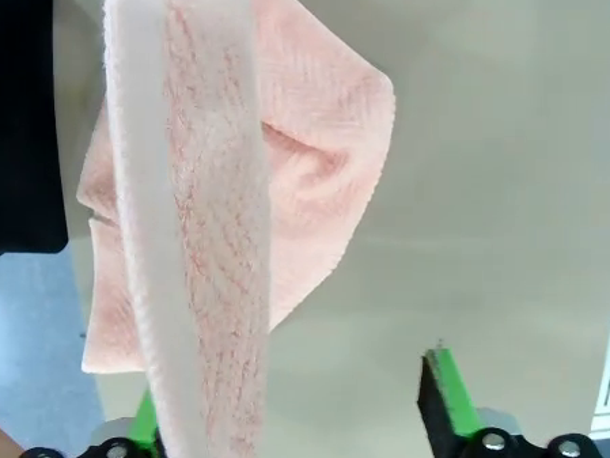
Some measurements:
Q1. At what distance from the camera does point column 6, row 249 appear?
Options: 0.924 metres | 0.481 metres | 1.777 metres
A1. 0.481 metres

Q2. At what distance from the camera does point column 50, row 349 appear?
Options: 3.964 metres | 2.563 metres | 1.658 metres
A2. 1.658 metres

Q3. At what distance from the camera does point column 560, row 415 appear?
Options: 0.807 metres | 0.470 metres | 0.274 metres | 0.160 metres
A3. 0.470 metres

Q4. At what distance from the camera does point column 2, row 235 appear?
Options: 0.464 metres | 0.893 metres
A4. 0.464 metres

Q5. At what distance from the camera does point column 413, row 219 appear?
Options: 0.100 metres | 0.214 metres | 0.047 metres | 0.459 metres
A5. 0.459 metres

Q6. At what distance from the camera does point column 56, row 273 appear?
Options: 0.271 metres | 0.879 metres | 1.584 metres | 0.488 metres
A6. 1.584 metres

Q7. How far are point column 330, row 408 and point column 6, row 249 from each other?
Options: 0.688 metres | 0.403 metres
A7. 0.403 metres

Q8. Could you estimate how far point column 330, row 408 is from the camera?
Options: 0.367 metres | 1.009 metres | 0.514 metres | 0.720 metres
A8. 0.514 metres

